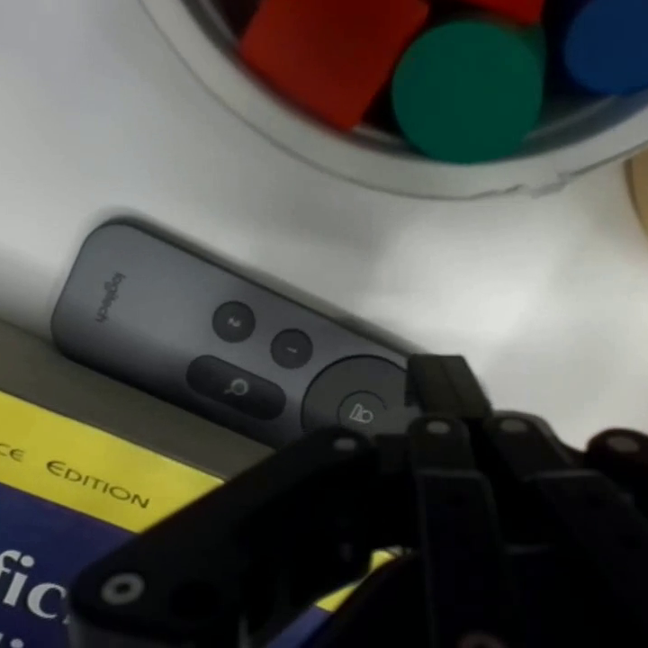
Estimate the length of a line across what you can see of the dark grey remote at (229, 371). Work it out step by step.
Actual size: about 4.6 cm
Opposite edges: (208, 418), (268, 287)
Size in the image = sqrt((268 - 208)^2 + (418 - 287)^2) = 144 px
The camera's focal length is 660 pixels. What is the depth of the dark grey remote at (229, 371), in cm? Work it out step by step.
Distance from the camera = focal length * actual size / size in the image = 660 * 4.6 / 144 = 21.1 cm
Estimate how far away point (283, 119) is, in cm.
13.8
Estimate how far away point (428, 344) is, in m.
0.213
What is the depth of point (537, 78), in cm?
12.6
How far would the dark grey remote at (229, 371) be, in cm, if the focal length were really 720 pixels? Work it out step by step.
Distance from the camera = focal length * actual size / size in the image = 720 * 4.6 / 144 = 23.0 cm
